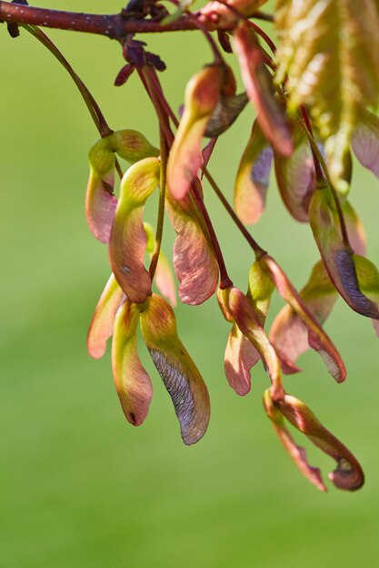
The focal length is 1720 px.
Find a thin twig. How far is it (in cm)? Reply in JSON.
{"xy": [160, 206], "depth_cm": 35.3}
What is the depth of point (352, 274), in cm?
35.5
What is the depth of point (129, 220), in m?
0.347
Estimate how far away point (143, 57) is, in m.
0.336
